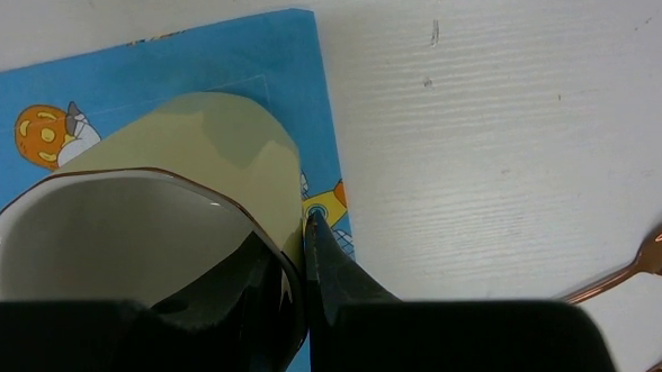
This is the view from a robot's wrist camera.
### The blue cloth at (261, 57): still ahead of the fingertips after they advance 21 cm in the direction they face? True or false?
False

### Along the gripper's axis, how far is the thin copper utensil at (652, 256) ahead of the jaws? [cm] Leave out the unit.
2.8

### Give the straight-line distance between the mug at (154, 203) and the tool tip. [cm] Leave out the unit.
5.8

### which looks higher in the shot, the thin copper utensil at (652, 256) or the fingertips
The fingertips

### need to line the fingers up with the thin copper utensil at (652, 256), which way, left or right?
right

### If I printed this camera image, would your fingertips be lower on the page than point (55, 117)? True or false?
True

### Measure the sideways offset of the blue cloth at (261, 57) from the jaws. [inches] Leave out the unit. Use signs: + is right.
-0.7

